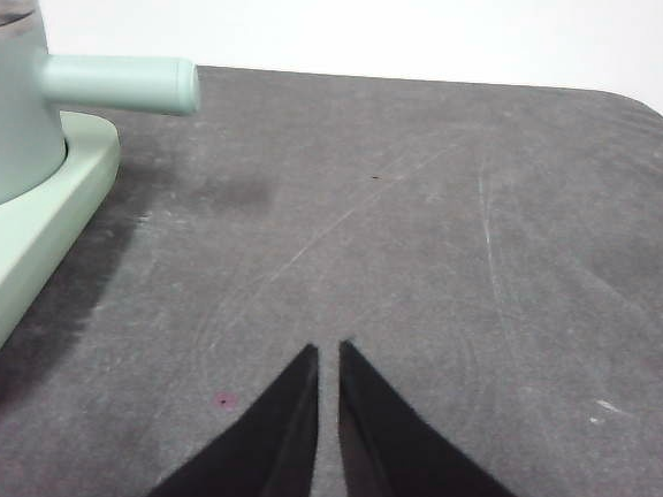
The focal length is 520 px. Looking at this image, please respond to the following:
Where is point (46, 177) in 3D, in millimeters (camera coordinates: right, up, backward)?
(-166, 41, -302)

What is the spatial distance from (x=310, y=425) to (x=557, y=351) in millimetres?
240

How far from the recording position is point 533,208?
43.5 cm

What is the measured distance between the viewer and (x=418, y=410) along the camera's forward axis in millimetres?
259

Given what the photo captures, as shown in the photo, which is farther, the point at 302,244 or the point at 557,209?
the point at 557,209

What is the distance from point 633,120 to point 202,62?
0.56m

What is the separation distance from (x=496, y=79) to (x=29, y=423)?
2.181 feet

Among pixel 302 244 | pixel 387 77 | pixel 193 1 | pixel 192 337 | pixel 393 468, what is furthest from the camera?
pixel 387 77

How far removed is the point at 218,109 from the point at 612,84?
52.6 centimetres

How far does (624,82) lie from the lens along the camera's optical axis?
2.291 ft

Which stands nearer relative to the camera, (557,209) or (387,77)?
(557,209)

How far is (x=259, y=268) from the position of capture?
0.34 meters

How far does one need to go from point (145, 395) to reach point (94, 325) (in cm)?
6.1

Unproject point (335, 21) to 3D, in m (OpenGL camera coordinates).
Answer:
(0.005, 0.294, -0.666)

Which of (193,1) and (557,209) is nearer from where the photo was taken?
(557,209)

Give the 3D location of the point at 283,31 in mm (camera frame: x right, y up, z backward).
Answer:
(-62, 284, -674)

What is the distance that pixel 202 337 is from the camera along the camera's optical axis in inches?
11.28

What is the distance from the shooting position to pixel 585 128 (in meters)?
0.60

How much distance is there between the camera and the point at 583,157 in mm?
531

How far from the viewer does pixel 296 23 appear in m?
0.67

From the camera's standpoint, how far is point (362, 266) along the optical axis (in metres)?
0.35

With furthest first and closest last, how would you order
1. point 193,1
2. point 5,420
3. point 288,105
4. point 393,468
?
1. point 193,1
2. point 288,105
3. point 5,420
4. point 393,468

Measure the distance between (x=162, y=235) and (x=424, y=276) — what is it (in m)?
0.18
